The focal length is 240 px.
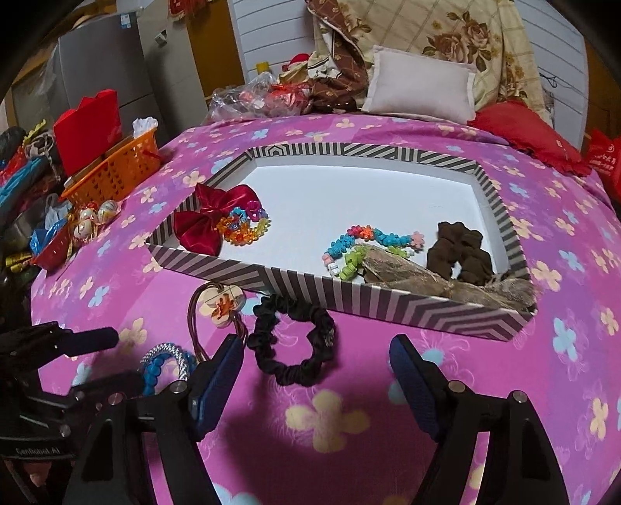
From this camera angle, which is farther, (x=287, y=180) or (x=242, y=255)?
(x=287, y=180)

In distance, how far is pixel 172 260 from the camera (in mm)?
193

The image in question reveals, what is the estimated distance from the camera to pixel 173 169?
1.543 feet

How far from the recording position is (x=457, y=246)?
15.8 cm

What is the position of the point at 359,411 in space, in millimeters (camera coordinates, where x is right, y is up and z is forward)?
(26, -76, 118)

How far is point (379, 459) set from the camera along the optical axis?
97mm

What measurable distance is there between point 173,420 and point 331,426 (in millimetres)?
89

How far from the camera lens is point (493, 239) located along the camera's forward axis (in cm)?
17.5

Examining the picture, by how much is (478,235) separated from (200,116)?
1.697m

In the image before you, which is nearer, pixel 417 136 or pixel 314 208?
pixel 314 208

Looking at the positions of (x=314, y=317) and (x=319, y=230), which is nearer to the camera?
(x=314, y=317)

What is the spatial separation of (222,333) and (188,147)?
0.653m

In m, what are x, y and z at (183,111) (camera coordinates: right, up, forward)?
(-0.906, 1.151, 1.200)

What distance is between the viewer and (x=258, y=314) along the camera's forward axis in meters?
0.159

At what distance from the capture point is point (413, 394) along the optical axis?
8.1 cm

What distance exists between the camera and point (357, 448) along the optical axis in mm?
103

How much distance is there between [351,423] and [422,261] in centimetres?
13.3
